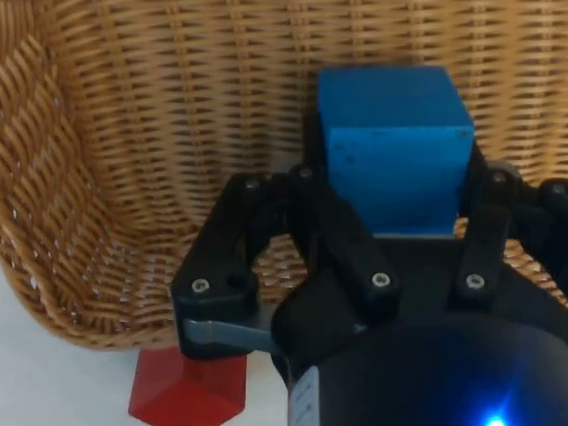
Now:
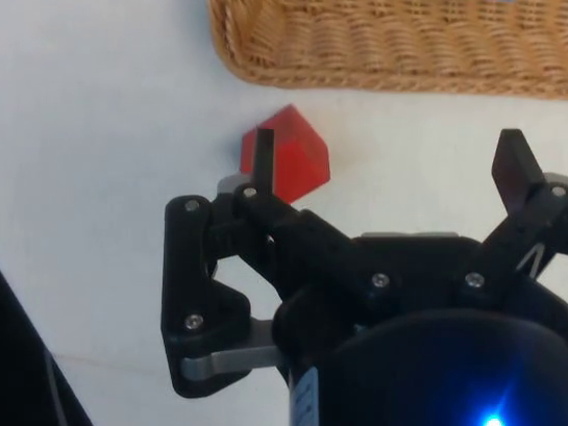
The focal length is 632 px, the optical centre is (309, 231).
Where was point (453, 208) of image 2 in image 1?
hidden
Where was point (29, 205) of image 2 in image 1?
out of view
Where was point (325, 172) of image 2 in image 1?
[238, 398]
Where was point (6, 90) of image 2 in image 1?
out of view
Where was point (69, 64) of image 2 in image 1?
out of view
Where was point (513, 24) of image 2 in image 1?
hidden
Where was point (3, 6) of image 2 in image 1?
out of view
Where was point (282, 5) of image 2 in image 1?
[139, 230]
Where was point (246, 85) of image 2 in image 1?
hidden
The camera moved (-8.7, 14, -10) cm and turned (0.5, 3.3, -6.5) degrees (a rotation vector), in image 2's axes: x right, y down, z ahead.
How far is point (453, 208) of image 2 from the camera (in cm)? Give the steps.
In image 1: hidden, so can't triangulate
Depth ~ 55.6 cm
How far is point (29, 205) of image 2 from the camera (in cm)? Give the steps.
In image 1: out of view, so can't triangulate
Depth ~ 54.9 cm
